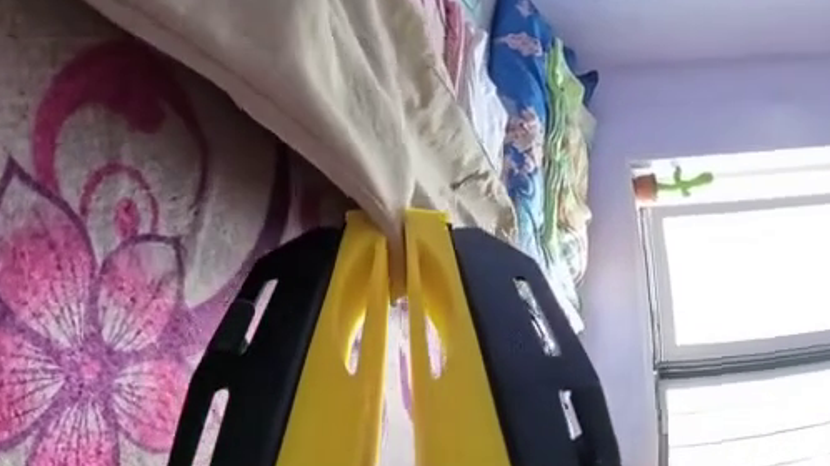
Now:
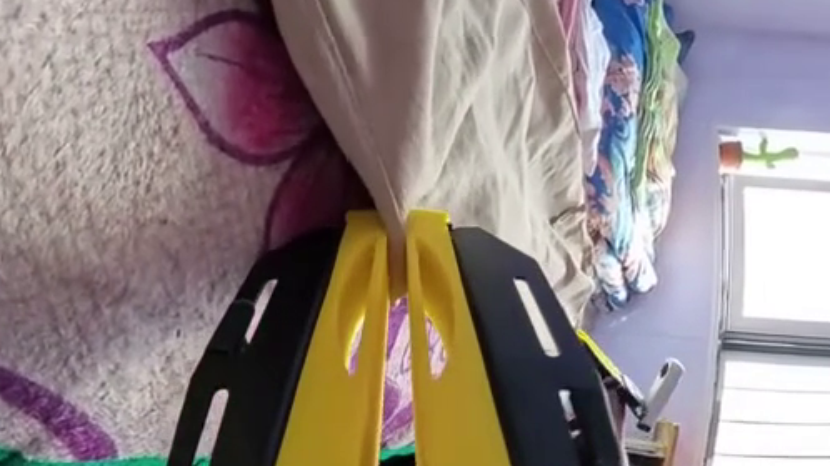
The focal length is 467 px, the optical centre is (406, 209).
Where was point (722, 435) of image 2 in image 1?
[669, 462]
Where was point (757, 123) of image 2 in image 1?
[669, 153]
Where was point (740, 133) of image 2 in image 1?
[653, 166]
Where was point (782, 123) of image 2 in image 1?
[695, 149]
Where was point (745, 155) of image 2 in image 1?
[661, 186]
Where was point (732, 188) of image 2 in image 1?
[651, 221]
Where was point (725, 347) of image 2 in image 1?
[662, 376]
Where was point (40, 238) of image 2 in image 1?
out of view
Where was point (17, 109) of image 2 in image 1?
out of view
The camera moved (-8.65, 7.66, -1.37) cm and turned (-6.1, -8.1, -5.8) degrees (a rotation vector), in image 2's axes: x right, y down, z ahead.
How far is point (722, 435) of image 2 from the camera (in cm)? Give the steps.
Same point in image 1: (669, 462)
Lens distortion: too large to triangulate
Depth ≈ 169.3 cm
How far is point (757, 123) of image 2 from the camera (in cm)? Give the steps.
Same point in image 1: (669, 153)
Lens distortion: too large to triangulate
Depth ≈ 185.2 cm
